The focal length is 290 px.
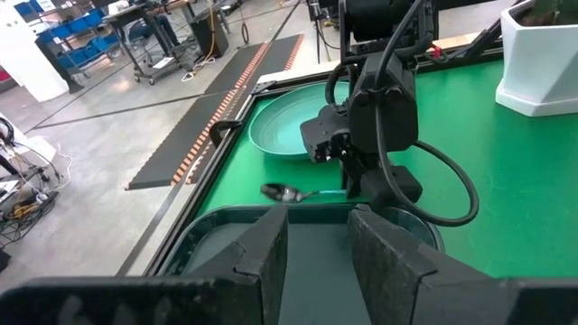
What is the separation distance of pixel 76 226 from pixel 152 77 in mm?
2469

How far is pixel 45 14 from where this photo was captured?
4174mm

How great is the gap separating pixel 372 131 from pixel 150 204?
6.802 ft

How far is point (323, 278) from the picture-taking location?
0.344 m

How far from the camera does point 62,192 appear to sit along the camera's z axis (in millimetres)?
2518

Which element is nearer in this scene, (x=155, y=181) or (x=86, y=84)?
(x=155, y=181)

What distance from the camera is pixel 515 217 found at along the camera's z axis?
0.336 meters

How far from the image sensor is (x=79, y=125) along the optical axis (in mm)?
3650

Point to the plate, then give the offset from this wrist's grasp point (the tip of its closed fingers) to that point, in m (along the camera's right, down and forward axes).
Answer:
(289,131), offset (-0.014, -0.089, 0.492)

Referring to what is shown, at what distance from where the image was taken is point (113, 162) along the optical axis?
2644 millimetres

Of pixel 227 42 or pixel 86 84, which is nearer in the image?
pixel 227 42

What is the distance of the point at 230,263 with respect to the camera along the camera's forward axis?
0.063m

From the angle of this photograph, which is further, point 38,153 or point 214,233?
point 38,153

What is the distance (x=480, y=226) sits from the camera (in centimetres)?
33.9

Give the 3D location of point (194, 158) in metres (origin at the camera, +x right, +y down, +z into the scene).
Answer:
(-0.752, -0.053, 2.267)

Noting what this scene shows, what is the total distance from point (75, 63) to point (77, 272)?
13.805ft

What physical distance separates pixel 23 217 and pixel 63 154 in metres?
0.963

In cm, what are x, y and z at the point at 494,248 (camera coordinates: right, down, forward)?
(22.1, 9.1, 31.6)

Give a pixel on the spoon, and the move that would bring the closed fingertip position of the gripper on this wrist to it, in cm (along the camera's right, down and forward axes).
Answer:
[291, 191], offset (-1.1, 2.3, 35.4)
